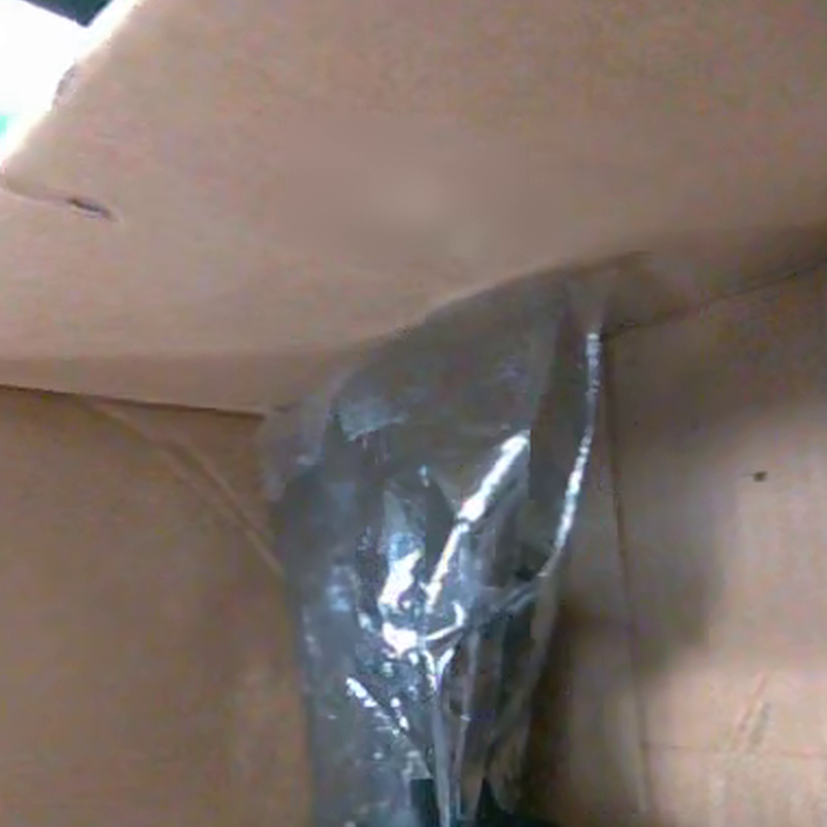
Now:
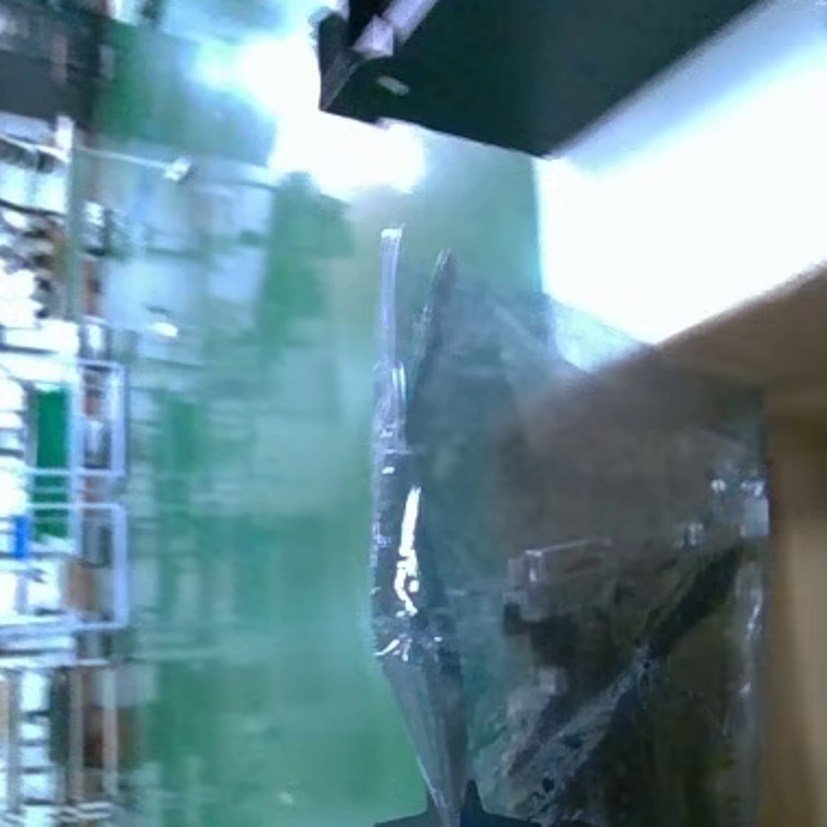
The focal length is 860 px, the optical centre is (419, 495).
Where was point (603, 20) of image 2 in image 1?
out of view
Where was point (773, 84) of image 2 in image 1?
out of view
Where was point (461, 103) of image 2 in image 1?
out of view
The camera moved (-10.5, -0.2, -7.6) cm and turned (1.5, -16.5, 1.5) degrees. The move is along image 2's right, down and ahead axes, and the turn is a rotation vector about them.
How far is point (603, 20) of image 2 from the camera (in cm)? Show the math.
In image 1: out of view, so can't triangulate
Depth ≈ 41.2 cm
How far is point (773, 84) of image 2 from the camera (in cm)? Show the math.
In image 1: out of view, so can't triangulate
Depth ≈ 40.1 cm
